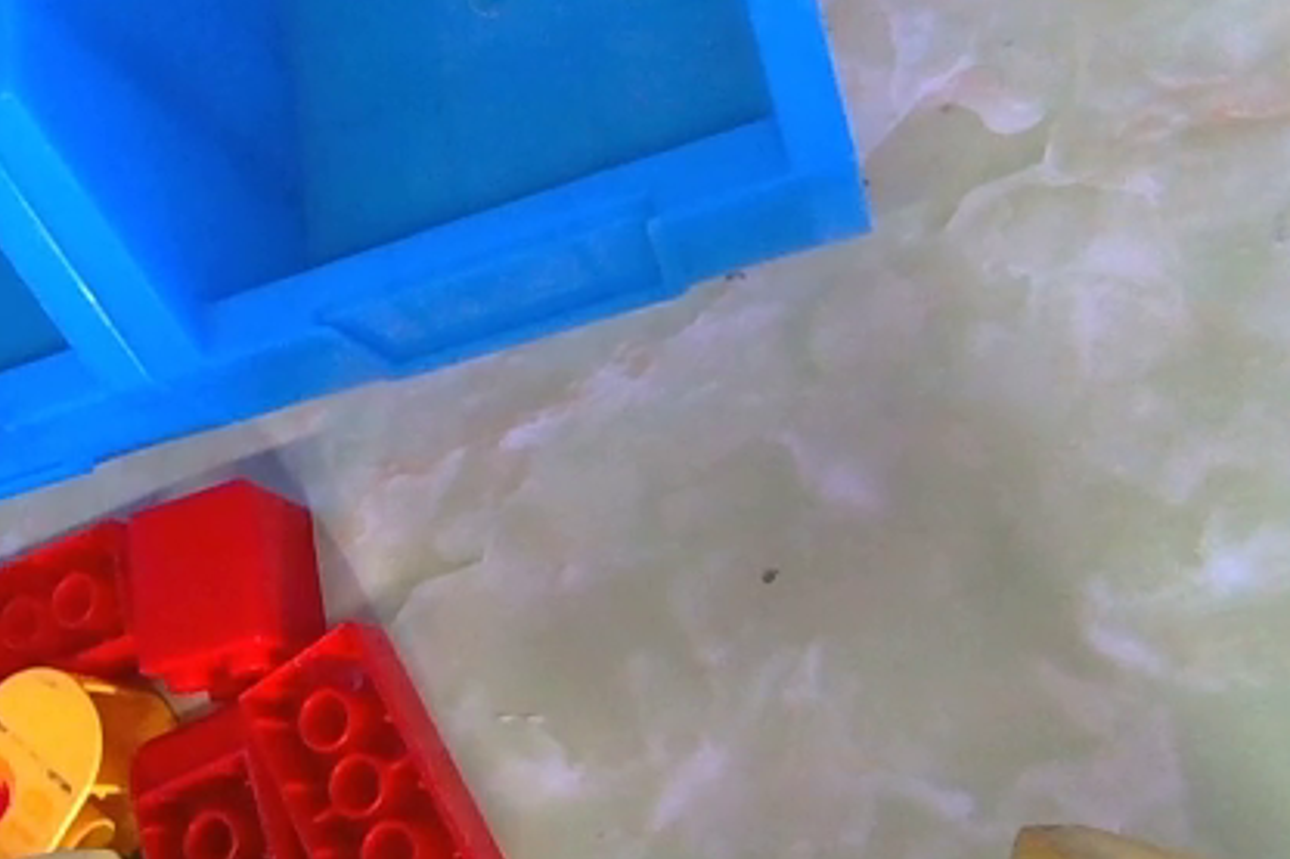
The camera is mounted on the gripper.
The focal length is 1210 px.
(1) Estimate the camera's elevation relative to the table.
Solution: Approximately 26.0 centimetres.
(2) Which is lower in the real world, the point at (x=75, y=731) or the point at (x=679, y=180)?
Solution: The point at (x=75, y=731).
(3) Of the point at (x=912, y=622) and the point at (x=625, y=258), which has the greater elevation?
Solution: The point at (x=625, y=258).
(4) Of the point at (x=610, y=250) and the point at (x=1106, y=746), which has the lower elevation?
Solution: The point at (x=1106, y=746).
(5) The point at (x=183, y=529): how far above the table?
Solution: Approximately 3.2 centimetres.
